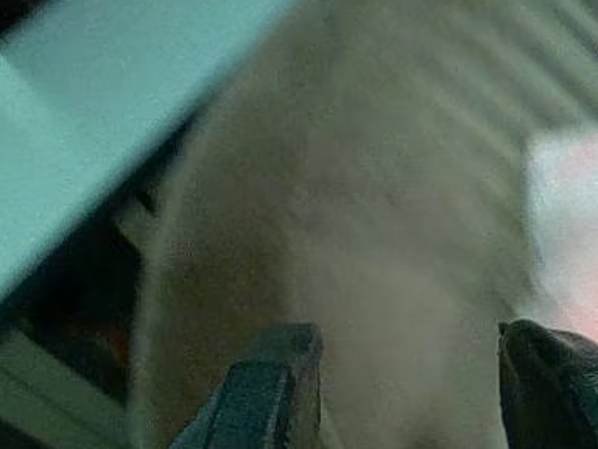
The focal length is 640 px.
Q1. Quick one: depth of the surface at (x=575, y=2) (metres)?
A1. about 0.378 m

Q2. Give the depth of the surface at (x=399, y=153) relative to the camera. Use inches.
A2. about 13.4 in

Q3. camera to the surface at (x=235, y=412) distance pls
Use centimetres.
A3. about 7.0 cm

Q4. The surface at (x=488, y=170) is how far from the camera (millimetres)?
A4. about 341 mm

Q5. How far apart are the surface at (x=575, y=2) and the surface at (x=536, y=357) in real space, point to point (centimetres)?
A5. about 35.7 cm

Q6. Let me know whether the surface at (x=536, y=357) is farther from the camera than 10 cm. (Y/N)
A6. N

